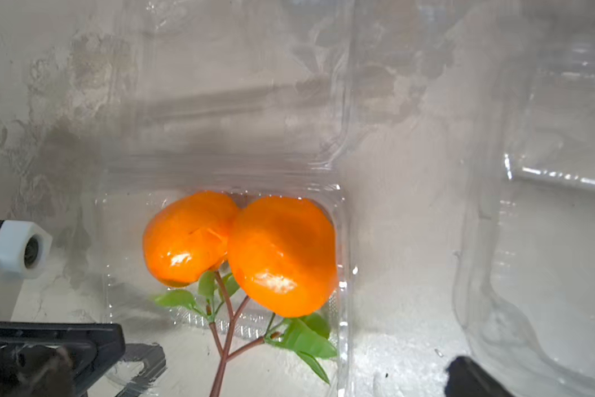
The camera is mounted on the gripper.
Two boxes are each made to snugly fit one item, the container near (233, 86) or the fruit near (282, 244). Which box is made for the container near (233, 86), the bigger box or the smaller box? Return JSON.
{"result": "the bigger box"}
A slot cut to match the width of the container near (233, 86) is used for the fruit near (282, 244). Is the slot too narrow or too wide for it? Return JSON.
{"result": "too wide"}
